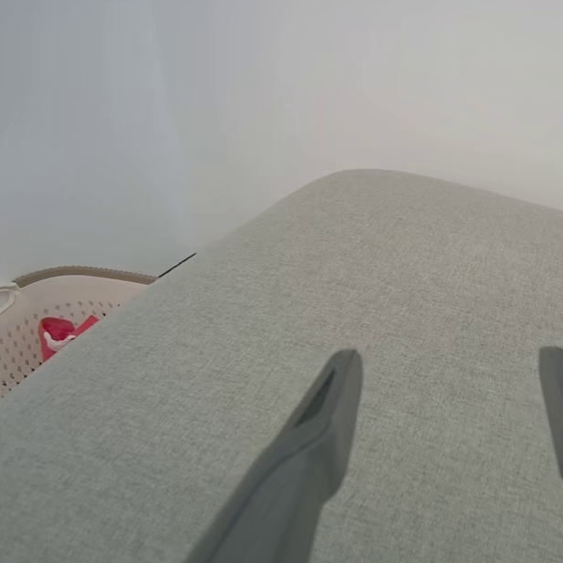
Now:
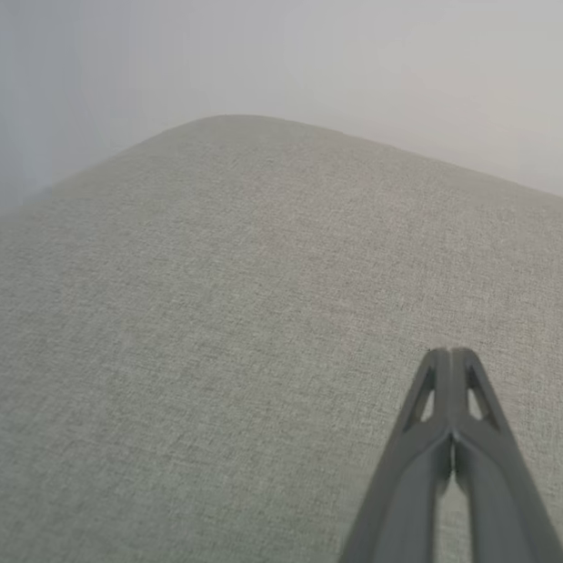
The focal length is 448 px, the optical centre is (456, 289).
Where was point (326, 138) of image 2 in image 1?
[444, 192]
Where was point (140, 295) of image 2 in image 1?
[305, 355]
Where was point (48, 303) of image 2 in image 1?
[232, 362]
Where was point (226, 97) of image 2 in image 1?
[343, 147]
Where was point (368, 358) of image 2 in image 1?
[509, 424]
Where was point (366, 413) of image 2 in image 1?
[513, 481]
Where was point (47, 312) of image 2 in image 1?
[233, 371]
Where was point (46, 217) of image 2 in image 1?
[218, 277]
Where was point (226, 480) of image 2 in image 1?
[394, 541]
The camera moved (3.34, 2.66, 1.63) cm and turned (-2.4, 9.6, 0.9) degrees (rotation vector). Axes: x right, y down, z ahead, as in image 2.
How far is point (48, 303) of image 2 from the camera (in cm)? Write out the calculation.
Same point in image 1: (232, 362)
Lens distortion: too large to triangulate
Depth ≈ 21.2 cm
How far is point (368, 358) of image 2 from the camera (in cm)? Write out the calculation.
Same point in image 1: (509, 424)
Lens distortion: small
Without the rotation = (509, 424) rotated by (2.4, -9.6, -0.9) degrees = (435, 403)
Parallax in x = 435 - 368 = 67 px
Pixels from centre = 435 - 456 = -21 px
Depth = (focal length × move right - pixels from centre × move ahead) / parallax = (448 × 3.34 - (-21) × 1.63) / 67 = (1496.32 - (-34.23)) / 67 = 1530.55 / 67 = 22.8 cm
